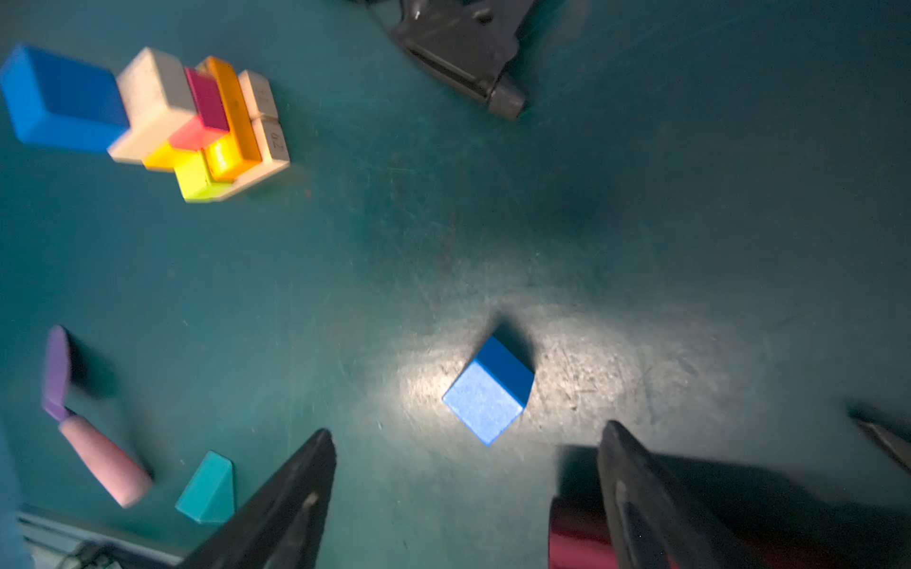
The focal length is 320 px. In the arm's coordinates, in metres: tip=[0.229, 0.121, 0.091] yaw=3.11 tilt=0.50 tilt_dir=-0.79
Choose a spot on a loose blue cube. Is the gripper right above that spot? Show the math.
Loose blue cube: at (490, 389)
Spot straight below the gripper: (506, 352)
Offset right in the picture ≈ -0.004 m
Offset up in the picture ≈ -0.010 m
Picture right, in the arm's axes = (cos(yaw), sin(yaw)) = (cos(3.11), sin(3.11)) = (-1.000, 0.032)
Picture up, in the arm's axes = (-sin(yaw), cos(yaw)) = (-0.032, -1.000)
Move = offset right × picture right + offset up × picture up = -0.004 × (-1.000, 0.032) + (-0.010) × (-0.032, -1.000) = (0.004, 0.010) m
New position = tip + move = (0.229, 0.121) + (0.004, 0.010) = (0.233, 0.131) m
Length of the move = √(0.004² + 0.010²) = 0.011 m
Lined up (within 0.02 m)? 0.011 < 0.02, so yes
